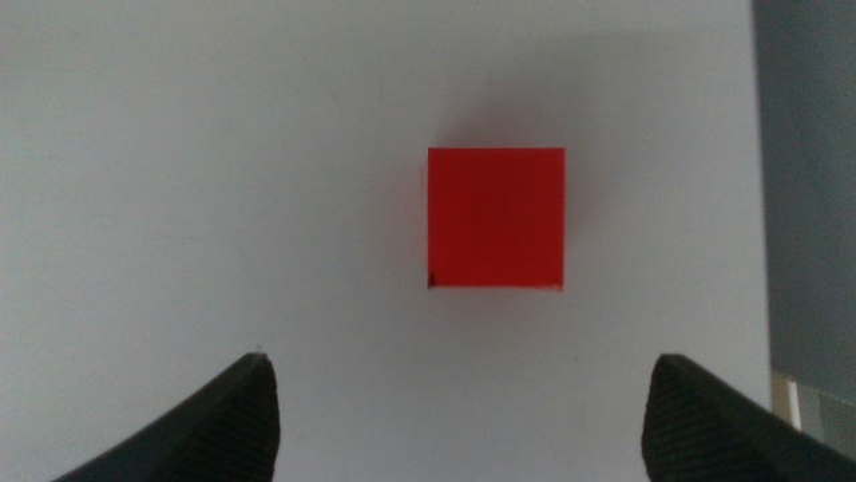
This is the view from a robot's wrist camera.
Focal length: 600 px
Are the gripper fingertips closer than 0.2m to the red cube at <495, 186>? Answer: Yep
